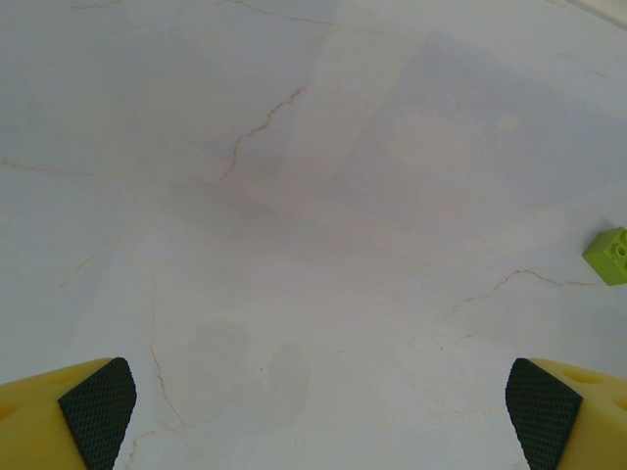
<question>How far off is the lime green brick at <609, 258> from whoever took this picture? (in meters) Roughly is fine.</question>
<answer>0.28</answer>
<question>how far away is the surface at <164, 346> from the lime green brick at <609, 258>
(in meters) Roughly is fine.</question>
<answer>0.32</answer>
<question>Please tell me the depth of the surface at <523, 25> as seen from the camera. (in meters) Roughly is fine.</question>
<answer>0.35</answer>
<question>Between the surface at <164, 346> and the surface at <212, 168>, what's closest to the camera?</question>
<answer>surface at <164, 346></answer>
<question>I'm wondering how far the surface at <212, 168> is from the surface at <347, 167>. (in meters) Roughly is fine.</question>
<answer>0.09</answer>
<question>Which is closest to the camera between the surface at <232, 303> and the surface at <347, 167>?</question>
<answer>surface at <232, 303></answer>
